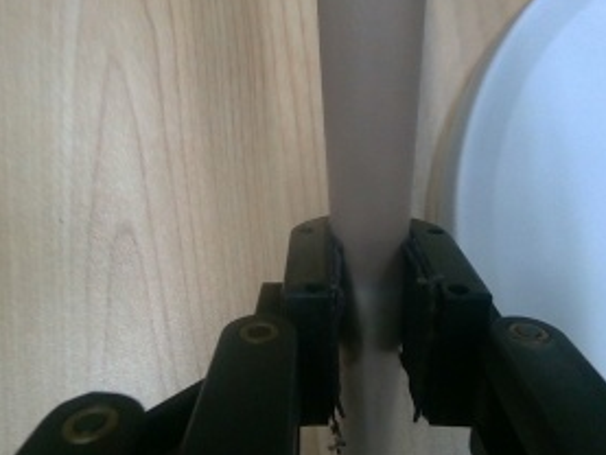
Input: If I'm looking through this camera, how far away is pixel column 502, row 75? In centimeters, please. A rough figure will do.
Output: It's about 14cm away.
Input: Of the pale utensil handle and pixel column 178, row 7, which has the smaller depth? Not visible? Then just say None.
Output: The pale utensil handle, by the look of it.
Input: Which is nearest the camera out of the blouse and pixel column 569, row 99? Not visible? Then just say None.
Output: None
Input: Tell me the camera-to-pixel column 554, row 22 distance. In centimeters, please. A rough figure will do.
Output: Close to 15cm.
